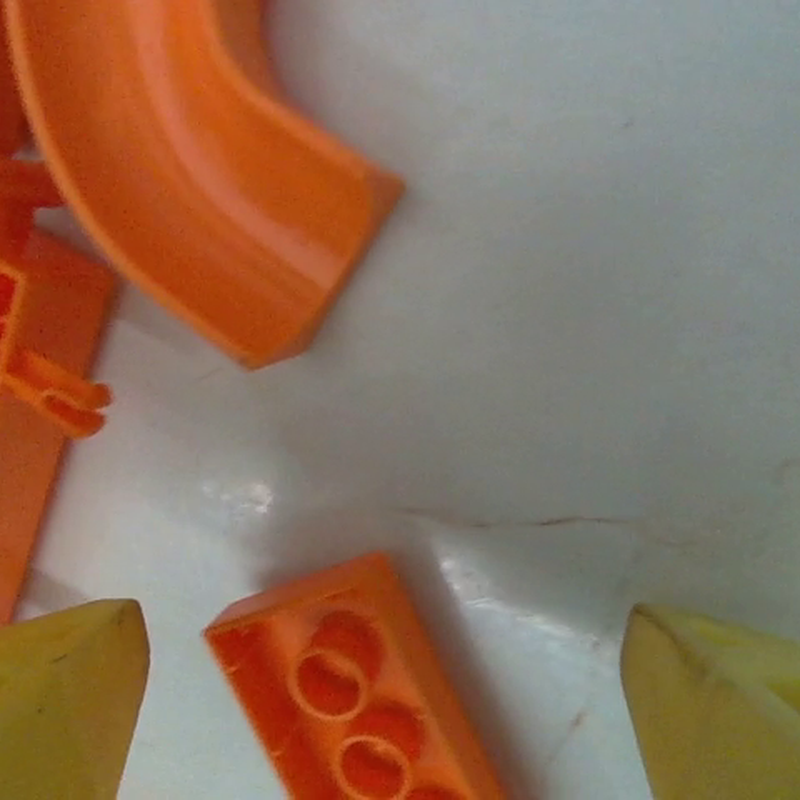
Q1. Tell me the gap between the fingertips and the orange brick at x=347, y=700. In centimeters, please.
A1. 1.8

